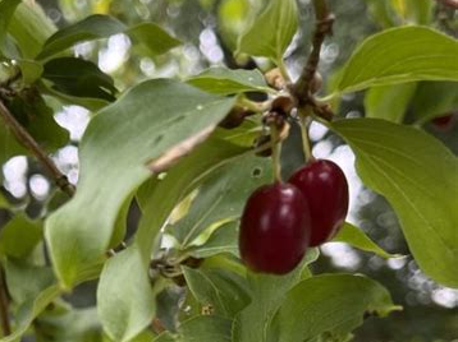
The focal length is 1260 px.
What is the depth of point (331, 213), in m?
0.24
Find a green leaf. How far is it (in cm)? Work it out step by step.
Location: (136, 259)
Opposite edges: (105, 331), (213, 134)
Size in pixels = sqrt((213 - 105)**2 + (331 - 134)**2) = 225 px
Physical size ~ 3.8 cm
Depth = focal length * physical size / size in pixels = 1260 * 3.8 / 225 = 21.3 cm
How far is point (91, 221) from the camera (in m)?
0.20
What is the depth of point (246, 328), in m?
0.27
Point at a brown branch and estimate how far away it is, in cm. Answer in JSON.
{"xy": [7, 323], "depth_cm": 37.3}
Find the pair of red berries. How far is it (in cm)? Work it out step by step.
Location: (293, 217)
Opposite edges: (244, 262), (342, 171)
Size in pixels = sqrt((342 - 244)**2 + (262 - 171)**2) = 134 px
Physical size ~ 2.4 cm
Depth = focal length * physical size / size in pixels = 1260 * 2.4 / 134 = 22.6 cm
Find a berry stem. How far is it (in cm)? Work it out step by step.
Location: (276, 155)
Opposite edges: (274, 126), (278, 183)
Size in pixels = sqrt((278 - 274)**2 + (183 - 126)**2) = 57 px
Physical size ~ 1.0 cm
Depth = focal length * physical size / size in pixels = 1260 * 1.0 / 57 = 22.1 cm
